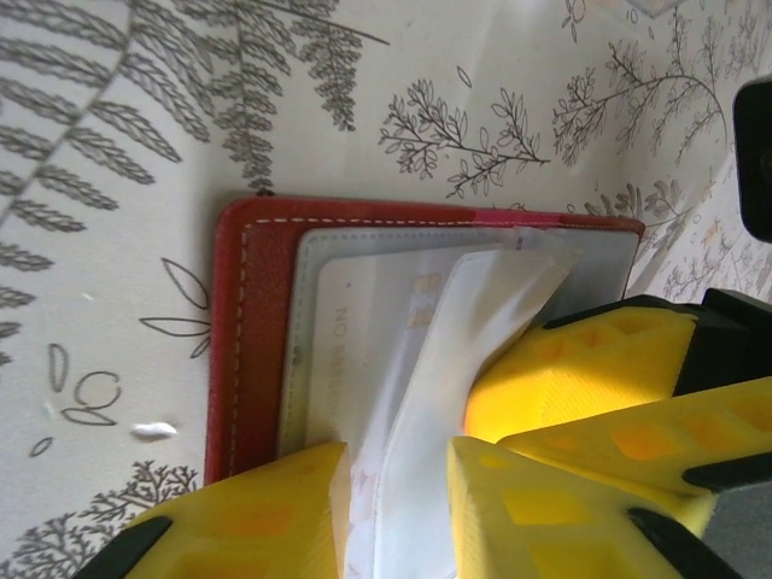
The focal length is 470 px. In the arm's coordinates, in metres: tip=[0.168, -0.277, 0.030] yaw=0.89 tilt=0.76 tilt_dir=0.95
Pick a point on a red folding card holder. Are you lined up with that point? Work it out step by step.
Red folding card holder: pixel (261, 229)
Spot straight below the gripper: (362, 435)
Error right in the picture ≈ -0.017 m
Error up in the picture ≈ 0.049 m
Picture right, in the arm's axes = (cos(yaw), sin(yaw)) = (cos(0.89), sin(0.89)) = (0.629, 0.777)
Picture up, in the arm's axes = (-sin(yaw), cos(yaw)) = (-0.777, 0.629)
Move = error right * picture right + error up * picture up = -0.017 * (0.629, 0.777) + 0.049 * (-0.777, 0.629) = (-0.049, 0.018) m
Goal = tip + move = (0.168, -0.277) + (-0.049, 0.018) = (0.119, -0.259) m
Distance to move = sqrt((-0.049)^2 + 0.018^2) = 0.052 m
Lined up (within 0.02 m)? 0.052 >= 0.02, so no
